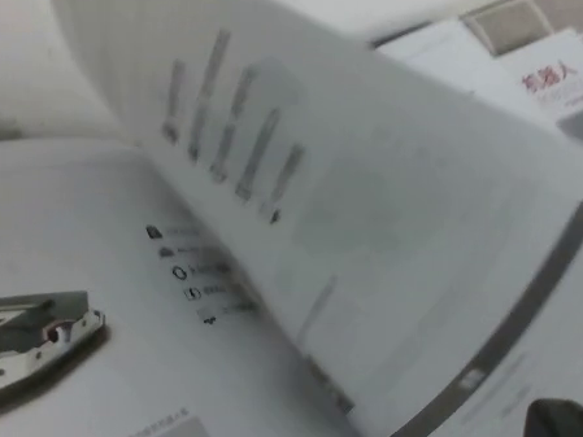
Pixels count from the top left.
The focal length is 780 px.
How much distance separates the camera from the surface at (129,222)? Answer in a sentence.
I'd say 0.386 meters.
How much distance separates the camera from the surface at (140,231)? Answer in a sentence.
I'd say 0.385 meters.
How much distance separates the camera from the surface at (116,191)? Answer in a sentence.
I'd say 0.394 meters.
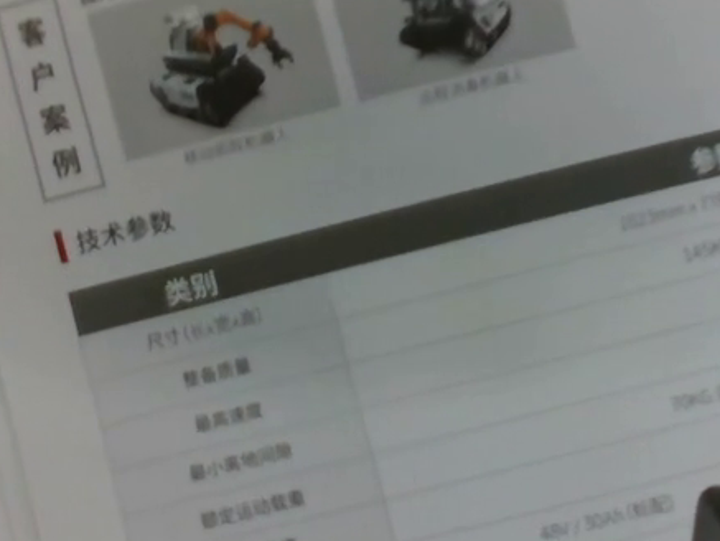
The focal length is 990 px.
How much distance separates the camera from the surface at (664,492)? Answer in a sentence.
I'd say 0.201 meters.
How much distance separates the camera from the surface at (476,484)? Answer in a sentence.
I'd say 0.203 meters.
How much distance separates the camera from the surface at (353,409)? Answer in a sentence.
I'd say 0.203 meters.
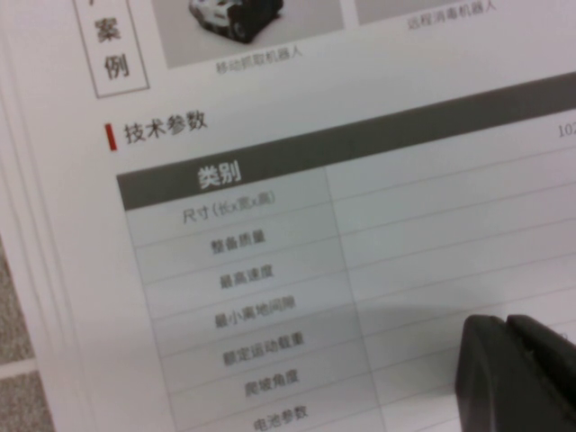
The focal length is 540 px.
How much distance separates the camera from the surface at (486,201)? Answer in a sentence.
I'd say 0.136 meters.
How much distance separates the camera from the surface at (202,49)? Answer in a sentence.
I'd say 0.129 meters.
How much distance separates the camera from the surface at (559,60)? Answer in a sentence.
I'd say 0.139 meters.
